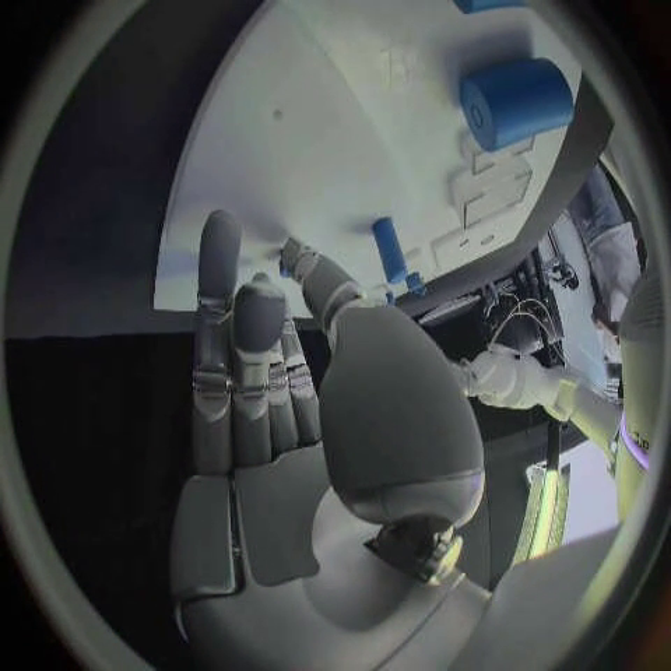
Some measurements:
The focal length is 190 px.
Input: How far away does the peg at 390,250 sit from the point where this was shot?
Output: Around 12.0 cm.
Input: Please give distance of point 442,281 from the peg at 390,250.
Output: It comes to 32.9 cm.
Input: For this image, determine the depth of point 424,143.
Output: It's about 7.7 cm away.
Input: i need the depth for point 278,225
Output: 11.2 cm, roughly.
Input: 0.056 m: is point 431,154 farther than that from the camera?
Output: yes
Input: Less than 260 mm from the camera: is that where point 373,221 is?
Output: yes
